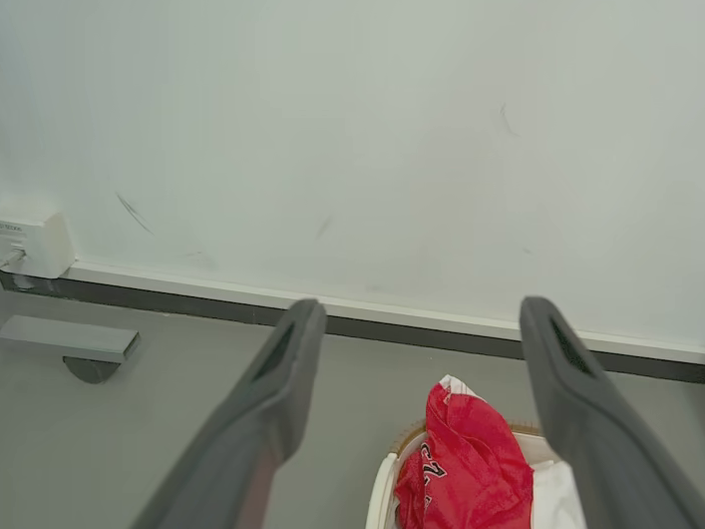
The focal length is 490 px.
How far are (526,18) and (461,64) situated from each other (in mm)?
81

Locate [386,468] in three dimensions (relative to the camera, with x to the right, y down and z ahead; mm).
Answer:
(31, 179, 424)

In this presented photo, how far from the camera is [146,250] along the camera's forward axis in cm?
75.4

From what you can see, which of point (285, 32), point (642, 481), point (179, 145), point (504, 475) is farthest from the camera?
point (179, 145)

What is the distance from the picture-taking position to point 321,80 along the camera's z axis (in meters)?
0.571

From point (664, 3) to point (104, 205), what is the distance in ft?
2.408

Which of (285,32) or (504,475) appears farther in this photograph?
(285,32)

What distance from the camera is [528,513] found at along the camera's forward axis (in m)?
0.409

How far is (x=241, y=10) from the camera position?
1.783 feet

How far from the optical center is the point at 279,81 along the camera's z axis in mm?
580

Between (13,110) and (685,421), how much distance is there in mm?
1020

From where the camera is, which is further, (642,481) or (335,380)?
(335,380)

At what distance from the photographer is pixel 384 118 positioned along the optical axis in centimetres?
58.4

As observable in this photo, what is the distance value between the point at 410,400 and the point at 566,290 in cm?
27.7

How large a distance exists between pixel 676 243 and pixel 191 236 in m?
0.673

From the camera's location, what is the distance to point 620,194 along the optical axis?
1.915ft

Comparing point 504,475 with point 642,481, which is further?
point 504,475

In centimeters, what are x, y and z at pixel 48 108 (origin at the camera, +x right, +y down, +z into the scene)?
(-37.6, -19.5, 64.8)

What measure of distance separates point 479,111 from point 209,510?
56.2 centimetres

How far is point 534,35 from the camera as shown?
50.4 centimetres

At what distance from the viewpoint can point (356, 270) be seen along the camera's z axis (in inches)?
28.24

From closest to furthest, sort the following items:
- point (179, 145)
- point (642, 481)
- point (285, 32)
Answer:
point (642, 481) < point (285, 32) < point (179, 145)

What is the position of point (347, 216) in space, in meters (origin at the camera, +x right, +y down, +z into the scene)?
(-0.004, -0.066, 0.668)
